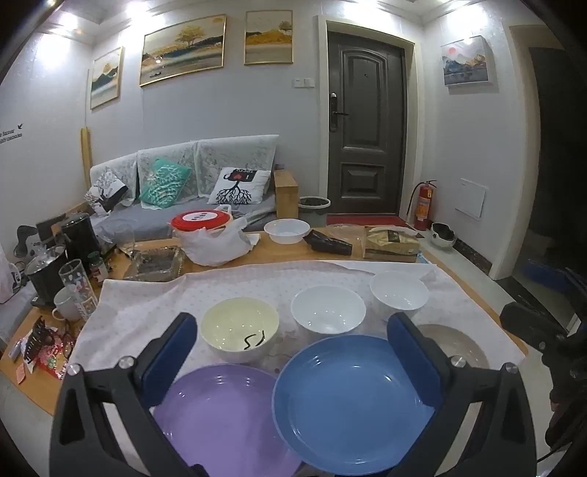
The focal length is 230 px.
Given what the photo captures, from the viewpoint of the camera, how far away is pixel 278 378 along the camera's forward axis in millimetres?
237

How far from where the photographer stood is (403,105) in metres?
1.793

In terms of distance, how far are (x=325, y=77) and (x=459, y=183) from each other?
1.447 meters

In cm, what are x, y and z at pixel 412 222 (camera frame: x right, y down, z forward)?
(125.9, -26.8, 210.0)

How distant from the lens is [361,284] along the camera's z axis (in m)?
0.487

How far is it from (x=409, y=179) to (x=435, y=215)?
45.8 centimetres

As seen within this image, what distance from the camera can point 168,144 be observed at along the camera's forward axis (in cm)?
156.0

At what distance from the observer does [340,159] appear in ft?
6.646

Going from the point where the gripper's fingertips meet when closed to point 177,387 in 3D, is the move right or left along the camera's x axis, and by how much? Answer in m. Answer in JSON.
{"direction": "left", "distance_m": 0.158}

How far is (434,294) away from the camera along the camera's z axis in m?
0.440

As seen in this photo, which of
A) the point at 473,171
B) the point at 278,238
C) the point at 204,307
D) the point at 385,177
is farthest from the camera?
the point at 385,177

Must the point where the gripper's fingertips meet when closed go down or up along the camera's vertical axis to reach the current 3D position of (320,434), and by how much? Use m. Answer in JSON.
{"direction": "down", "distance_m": 0.173}

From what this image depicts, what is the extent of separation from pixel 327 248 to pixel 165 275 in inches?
16.93

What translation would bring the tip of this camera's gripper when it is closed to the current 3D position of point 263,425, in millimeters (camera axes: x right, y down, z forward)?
(-36, 189, 86)

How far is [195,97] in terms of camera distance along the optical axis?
4.663ft

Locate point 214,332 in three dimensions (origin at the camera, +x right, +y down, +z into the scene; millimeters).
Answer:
(-123, 132, 321)

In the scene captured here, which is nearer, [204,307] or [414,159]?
[204,307]

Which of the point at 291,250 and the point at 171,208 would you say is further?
the point at 171,208

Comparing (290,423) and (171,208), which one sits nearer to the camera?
(290,423)

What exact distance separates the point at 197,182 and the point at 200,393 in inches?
66.23

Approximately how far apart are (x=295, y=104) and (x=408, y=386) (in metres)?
1.914

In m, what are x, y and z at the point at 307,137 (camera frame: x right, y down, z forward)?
(0.127, -0.920, 1.712)

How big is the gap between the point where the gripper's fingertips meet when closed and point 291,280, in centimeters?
38.5

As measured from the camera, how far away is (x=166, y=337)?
81 millimetres

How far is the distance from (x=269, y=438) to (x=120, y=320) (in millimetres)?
385

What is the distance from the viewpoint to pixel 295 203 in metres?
1.199

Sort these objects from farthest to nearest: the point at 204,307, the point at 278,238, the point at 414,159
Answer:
the point at 414,159
the point at 278,238
the point at 204,307
